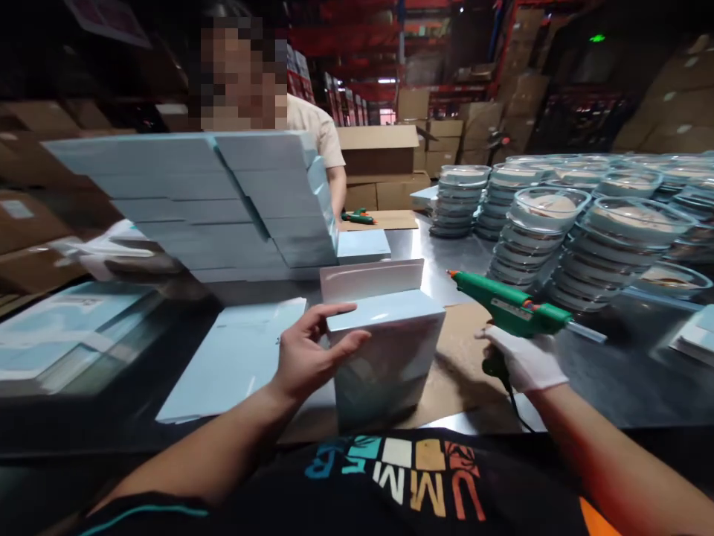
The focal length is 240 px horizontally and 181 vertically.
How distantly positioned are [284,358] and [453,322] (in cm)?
39.7

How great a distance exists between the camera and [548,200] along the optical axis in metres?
0.426

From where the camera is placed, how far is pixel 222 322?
0.615 m

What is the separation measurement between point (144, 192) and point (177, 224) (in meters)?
0.090

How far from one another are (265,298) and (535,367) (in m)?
0.836

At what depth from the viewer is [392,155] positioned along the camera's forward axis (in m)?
1.979

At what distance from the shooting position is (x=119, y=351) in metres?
0.612

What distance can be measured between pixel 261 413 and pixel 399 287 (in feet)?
0.742

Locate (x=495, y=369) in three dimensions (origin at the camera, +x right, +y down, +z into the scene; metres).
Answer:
(0.193, 0.188, 0.302)

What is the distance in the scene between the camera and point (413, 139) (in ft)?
5.863

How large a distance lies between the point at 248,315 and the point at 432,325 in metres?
0.494

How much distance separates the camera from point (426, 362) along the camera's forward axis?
0.305m

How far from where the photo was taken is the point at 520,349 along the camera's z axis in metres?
0.258

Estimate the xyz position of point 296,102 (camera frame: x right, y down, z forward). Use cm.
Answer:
(-19.2, -71.0, 81.1)

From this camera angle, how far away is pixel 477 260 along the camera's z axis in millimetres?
804

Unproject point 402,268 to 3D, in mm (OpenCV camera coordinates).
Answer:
(59, 2, 295)

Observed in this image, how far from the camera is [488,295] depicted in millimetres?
305

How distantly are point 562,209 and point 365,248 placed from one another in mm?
451
